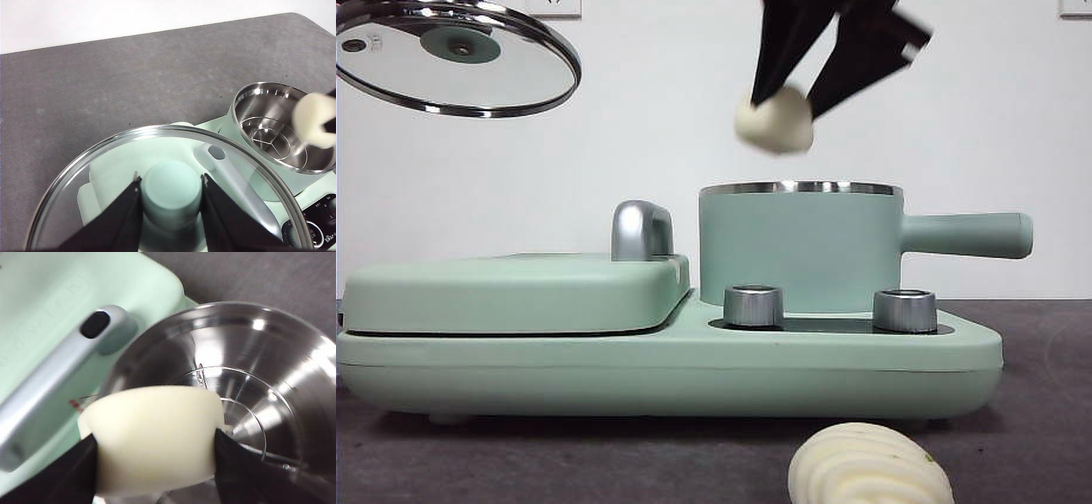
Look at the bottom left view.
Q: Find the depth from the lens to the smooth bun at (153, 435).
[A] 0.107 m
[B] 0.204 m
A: [A] 0.107 m
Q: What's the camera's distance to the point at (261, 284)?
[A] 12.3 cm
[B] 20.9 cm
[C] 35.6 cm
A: [C] 35.6 cm
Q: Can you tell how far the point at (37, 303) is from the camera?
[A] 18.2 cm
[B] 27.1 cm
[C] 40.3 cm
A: [B] 27.1 cm
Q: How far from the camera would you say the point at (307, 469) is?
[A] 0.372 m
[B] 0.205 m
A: [B] 0.205 m
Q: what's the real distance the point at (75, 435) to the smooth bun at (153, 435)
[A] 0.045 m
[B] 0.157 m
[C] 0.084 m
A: [B] 0.157 m
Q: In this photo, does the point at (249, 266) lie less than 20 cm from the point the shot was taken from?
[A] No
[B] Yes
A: [A] No
